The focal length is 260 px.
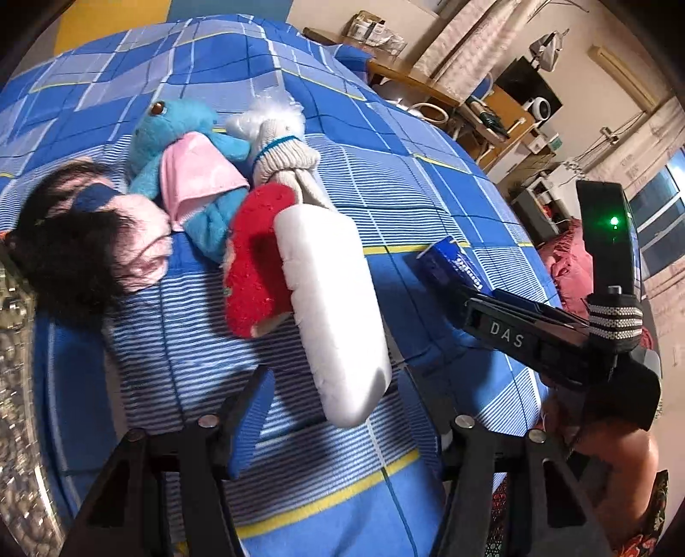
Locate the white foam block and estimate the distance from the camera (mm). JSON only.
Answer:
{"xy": [334, 309], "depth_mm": 103}

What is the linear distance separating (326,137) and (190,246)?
0.649 ft

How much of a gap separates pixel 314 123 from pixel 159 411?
32.0 cm

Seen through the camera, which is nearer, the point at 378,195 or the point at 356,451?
the point at 356,451

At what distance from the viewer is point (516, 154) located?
1431mm

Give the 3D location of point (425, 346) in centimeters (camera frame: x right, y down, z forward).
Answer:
(6.6, 3.5, 18.7)

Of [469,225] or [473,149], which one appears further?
[473,149]

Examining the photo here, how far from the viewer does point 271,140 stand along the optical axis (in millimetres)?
159

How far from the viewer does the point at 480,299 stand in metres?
0.14

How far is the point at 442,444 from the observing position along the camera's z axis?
0.07 meters

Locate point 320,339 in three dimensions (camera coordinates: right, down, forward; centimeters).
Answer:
(-0.6, 1.5, 10.2)

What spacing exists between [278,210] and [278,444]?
0.12 metres

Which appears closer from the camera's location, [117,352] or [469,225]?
[117,352]

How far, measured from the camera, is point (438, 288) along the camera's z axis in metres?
0.22

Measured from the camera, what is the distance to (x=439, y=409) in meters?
0.08

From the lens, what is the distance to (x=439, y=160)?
364 mm

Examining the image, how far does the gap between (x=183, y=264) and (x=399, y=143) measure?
1.095 ft

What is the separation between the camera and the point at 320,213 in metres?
0.11
